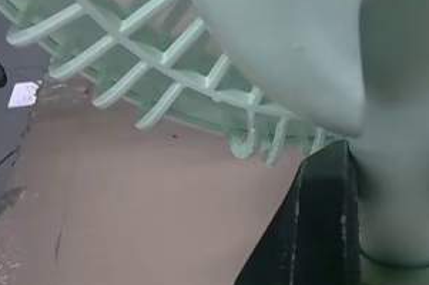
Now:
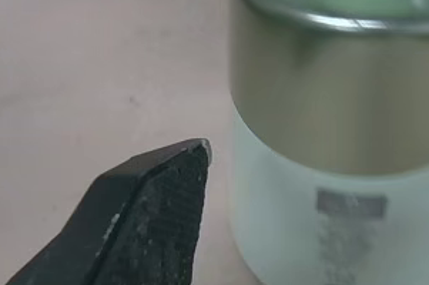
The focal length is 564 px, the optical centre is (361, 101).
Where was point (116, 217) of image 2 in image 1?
on the gripper
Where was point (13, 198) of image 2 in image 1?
out of view
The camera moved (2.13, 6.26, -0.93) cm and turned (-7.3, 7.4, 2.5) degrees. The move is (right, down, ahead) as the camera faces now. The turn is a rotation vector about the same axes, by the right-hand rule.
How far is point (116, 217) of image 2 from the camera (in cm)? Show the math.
Match in image 1: it moves with the camera, so can't triangulate
Estimated depth ≈ 6.7 cm
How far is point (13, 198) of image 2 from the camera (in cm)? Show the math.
Match in image 1: out of view, so can't triangulate
Estimated depth ≈ 17.7 cm
